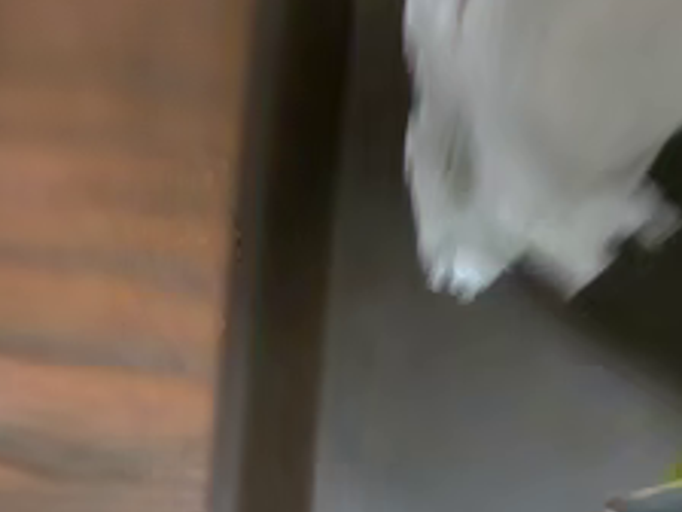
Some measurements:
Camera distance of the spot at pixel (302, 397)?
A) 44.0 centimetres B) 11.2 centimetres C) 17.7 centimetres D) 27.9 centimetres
C)

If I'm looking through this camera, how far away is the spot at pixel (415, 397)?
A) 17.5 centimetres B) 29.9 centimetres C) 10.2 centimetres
A)

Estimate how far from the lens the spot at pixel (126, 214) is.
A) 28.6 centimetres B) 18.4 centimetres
B)

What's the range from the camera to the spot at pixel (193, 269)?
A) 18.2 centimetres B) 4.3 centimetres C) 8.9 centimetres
A)

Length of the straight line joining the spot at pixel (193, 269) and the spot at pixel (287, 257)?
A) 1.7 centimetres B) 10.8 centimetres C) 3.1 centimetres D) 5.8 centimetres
A)

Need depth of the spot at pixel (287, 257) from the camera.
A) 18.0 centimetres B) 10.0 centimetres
A)

